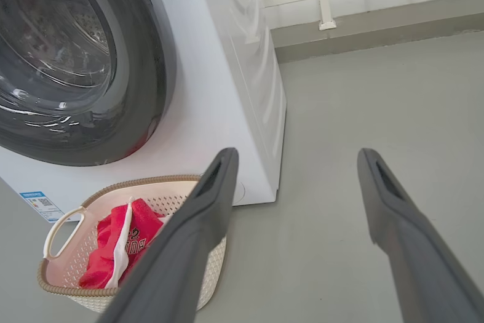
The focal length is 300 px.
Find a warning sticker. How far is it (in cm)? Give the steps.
Position in the image: (35, 198)
Endpoints: (29, 192), (57, 220)
Apparent span = √((57 - 29)² + (220 - 192)²) = 40 px
Physical span ≈ 9.7 cm
Depth = focal length × physical span / apparent span = 300 × 9.7 / 40 = 72.8 cm
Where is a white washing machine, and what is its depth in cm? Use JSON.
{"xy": [84, 50], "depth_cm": 52.4}
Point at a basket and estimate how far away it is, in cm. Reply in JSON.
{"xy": [163, 192], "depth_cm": 64.8}
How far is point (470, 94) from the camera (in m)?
0.89
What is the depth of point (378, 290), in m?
0.51
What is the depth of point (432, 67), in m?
1.06
